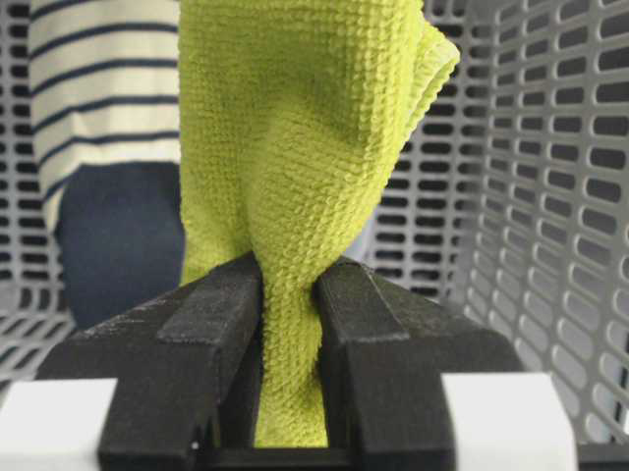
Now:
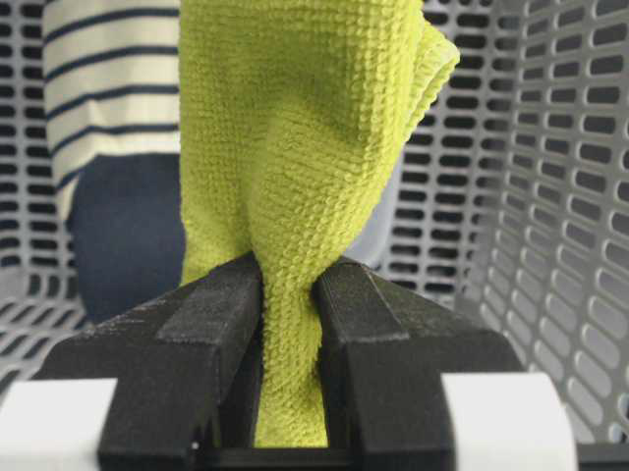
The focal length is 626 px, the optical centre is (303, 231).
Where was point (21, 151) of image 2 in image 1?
[10, 167]
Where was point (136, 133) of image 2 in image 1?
[118, 143]
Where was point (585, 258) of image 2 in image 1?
[558, 255]
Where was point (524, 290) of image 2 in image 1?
[504, 290]
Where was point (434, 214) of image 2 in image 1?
[417, 219]
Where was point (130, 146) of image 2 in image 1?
[113, 155]
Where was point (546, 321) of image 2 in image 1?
[525, 318]
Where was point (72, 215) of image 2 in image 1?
[59, 226]
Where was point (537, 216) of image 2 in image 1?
[514, 216]
